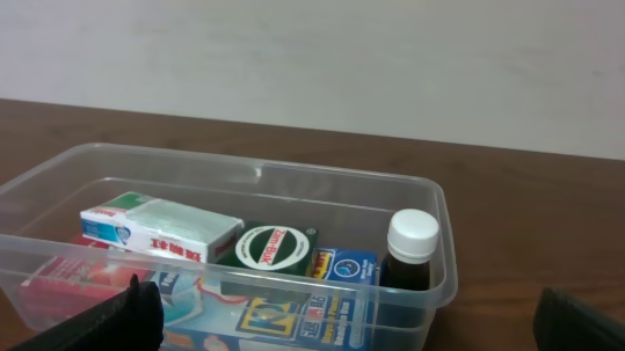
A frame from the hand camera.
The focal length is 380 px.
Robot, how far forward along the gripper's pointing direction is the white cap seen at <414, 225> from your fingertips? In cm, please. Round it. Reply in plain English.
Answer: Only counting the approach direction, the white cap seen at <414, 225> is forward of the fingertip plane by 12 cm.
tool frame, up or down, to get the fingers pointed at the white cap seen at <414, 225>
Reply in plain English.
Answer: For pointing at the white cap seen at <414, 225>, the required vertical shift in the tool frame is down.
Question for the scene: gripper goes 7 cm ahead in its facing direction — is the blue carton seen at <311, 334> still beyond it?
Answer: Yes
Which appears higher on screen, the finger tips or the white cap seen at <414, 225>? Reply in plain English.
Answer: The white cap seen at <414, 225> is higher in the photo.
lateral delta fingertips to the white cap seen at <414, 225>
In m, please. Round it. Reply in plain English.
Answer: Centering the tool tip on the white cap seen at <414, 225> calls for a sideways translation of 0.04 m to the right.
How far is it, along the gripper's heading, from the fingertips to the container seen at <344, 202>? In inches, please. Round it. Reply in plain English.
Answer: Depth-wise, along the approach, the container seen at <344, 202> lies in front of the fingers by 9 in.
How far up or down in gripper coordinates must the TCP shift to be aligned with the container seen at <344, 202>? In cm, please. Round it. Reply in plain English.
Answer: The up/down offset of the container seen at <344, 202> from the tool axis, in the tool frame, is 8 cm down.
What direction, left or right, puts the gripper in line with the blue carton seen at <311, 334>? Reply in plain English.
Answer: Compared with the jaws, the blue carton seen at <311, 334> is off to the left.
